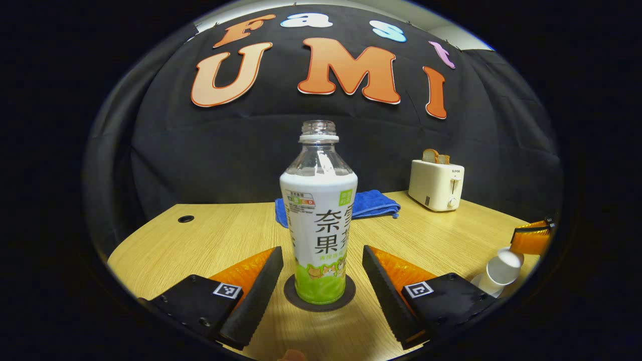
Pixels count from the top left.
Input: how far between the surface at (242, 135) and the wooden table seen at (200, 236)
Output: ~35.7 centimetres
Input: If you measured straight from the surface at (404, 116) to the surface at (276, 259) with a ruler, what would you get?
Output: ~65.0 centimetres
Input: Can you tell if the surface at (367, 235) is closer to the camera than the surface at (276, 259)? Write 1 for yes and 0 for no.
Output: 0
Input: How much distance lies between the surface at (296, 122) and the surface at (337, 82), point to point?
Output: ~21.4 centimetres
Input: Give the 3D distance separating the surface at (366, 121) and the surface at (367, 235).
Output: ~41.5 centimetres
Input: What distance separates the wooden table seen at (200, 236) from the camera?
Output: ~28.1 centimetres
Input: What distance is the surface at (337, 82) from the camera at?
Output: ~43.0 centimetres
